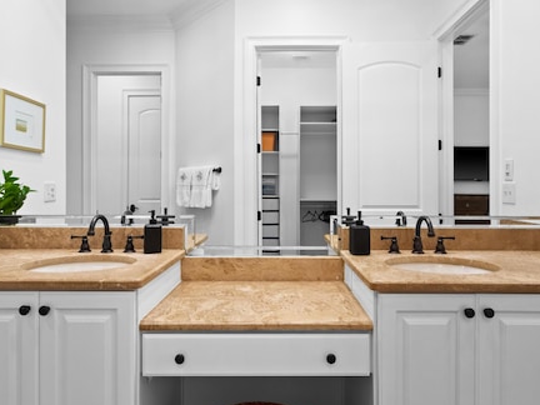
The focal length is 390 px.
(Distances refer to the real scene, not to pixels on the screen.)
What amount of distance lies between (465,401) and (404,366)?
0.19 meters

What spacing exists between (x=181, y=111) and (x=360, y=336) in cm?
112

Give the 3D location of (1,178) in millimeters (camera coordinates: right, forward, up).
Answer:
(-1221, 1746, 111)

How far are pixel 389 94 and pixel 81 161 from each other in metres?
1.40

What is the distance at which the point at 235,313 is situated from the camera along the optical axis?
1193 millimetres

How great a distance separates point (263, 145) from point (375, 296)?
874 mm

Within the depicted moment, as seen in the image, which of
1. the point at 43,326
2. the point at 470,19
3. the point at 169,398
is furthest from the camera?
the point at 470,19

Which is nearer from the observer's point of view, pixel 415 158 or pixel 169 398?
pixel 169 398

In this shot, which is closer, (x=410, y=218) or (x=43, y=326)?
(x=43, y=326)

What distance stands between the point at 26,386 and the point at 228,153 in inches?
42.8

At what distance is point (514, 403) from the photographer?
3.55ft

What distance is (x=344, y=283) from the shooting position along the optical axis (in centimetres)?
160

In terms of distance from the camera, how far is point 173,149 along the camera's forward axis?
1612 millimetres

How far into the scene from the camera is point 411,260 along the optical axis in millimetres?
1540

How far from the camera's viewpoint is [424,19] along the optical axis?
175cm

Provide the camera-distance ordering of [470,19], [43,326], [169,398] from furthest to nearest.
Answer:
[470,19] > [169,398] > [43,326]

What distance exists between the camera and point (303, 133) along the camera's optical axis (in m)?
1.72

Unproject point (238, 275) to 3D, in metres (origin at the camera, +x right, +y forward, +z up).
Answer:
(-0.14, 1.64, -0.31)

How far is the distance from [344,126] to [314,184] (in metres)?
0.30

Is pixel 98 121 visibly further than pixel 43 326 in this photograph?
Yes

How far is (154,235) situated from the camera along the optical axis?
1560mm

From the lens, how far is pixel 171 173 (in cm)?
163

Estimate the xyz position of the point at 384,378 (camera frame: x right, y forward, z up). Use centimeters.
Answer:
(32, 109, -49)
